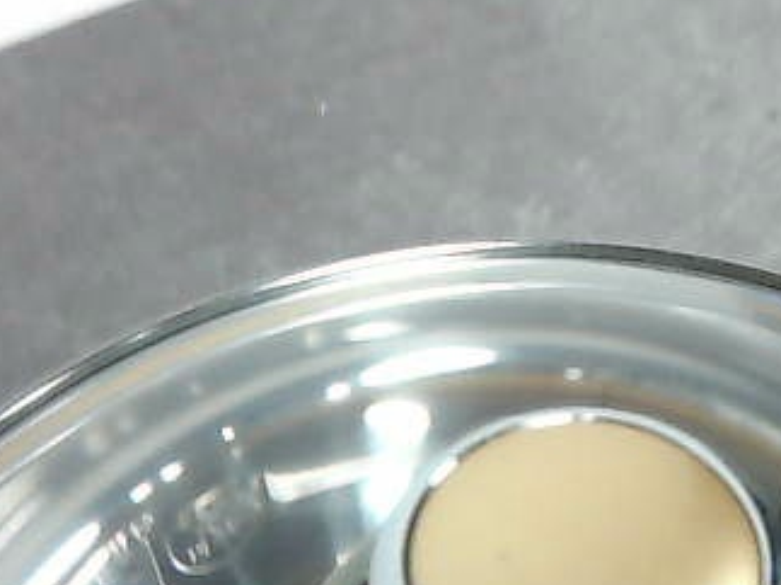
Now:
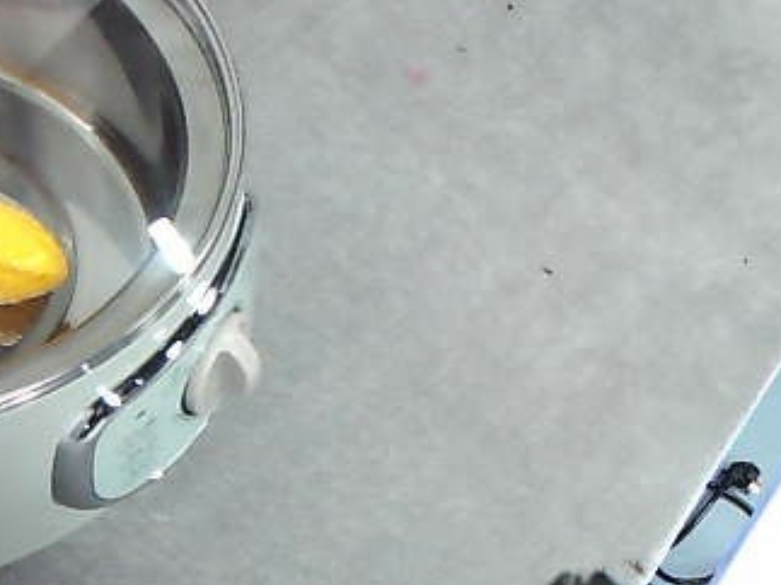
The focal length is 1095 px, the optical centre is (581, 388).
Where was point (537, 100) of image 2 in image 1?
out of view
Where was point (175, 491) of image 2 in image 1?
out of view
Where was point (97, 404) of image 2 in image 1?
out of view
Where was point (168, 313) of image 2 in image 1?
out of view
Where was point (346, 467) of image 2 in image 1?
out of view
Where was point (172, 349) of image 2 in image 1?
out of view
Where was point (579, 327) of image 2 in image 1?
out of view
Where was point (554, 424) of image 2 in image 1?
out of view
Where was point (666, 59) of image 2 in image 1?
out of view
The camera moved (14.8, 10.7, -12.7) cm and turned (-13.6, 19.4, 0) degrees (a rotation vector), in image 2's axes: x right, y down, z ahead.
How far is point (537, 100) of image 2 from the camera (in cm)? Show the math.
Same point in image 1: out of view, so can't triangulate
Depth by eye: about 62.9 cm
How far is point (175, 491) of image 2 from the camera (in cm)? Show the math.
Same point in image 1: out of view, so can't triangulate
Depth by eye: about 44.9 cm
